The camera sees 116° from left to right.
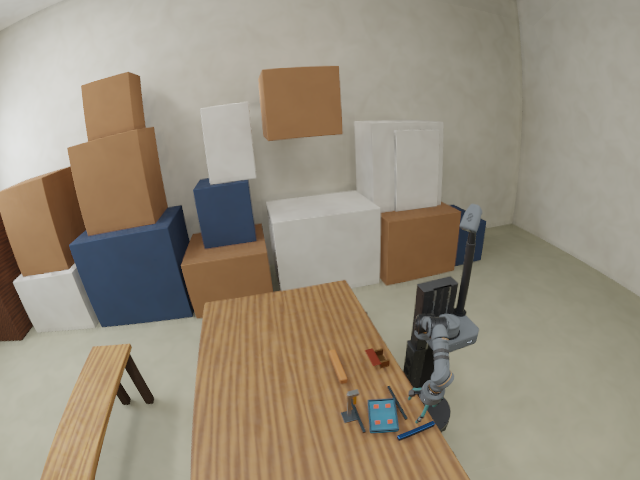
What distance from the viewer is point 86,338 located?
316.1 centimetres

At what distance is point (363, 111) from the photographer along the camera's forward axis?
4.26 meters

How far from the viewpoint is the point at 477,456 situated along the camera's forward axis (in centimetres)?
174.7

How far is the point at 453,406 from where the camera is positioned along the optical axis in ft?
7.31

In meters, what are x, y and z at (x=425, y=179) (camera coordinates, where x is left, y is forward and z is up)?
(-1.383, 3.946, 0.793)

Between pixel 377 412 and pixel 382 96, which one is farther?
pixel 382 96

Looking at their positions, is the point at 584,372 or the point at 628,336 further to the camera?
the point at 628,336

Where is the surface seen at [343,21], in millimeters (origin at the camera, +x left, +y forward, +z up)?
(-328, 3682, 3046)

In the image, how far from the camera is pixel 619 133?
294.6cm

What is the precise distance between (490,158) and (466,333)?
15.117 ft

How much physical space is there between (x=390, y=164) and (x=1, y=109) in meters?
5.95

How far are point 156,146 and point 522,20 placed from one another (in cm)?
654.2

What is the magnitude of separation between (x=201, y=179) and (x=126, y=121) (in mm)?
1264

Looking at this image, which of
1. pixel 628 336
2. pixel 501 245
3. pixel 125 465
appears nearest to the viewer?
pixel 125 465

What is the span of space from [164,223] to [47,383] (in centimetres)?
241.2

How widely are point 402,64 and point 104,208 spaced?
4.46 metres

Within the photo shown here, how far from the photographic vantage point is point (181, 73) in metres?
3.49

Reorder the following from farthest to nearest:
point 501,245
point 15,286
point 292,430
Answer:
point 501,245 > point 15,286 > point 292,430

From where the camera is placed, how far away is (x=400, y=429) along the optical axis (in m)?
1.30

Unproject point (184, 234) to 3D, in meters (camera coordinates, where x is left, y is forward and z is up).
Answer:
(1.783, 3.909, 0.072)

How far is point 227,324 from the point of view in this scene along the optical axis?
7.098 ft

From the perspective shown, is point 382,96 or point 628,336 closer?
point 628,336

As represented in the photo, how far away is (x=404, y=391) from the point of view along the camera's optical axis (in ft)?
4.99
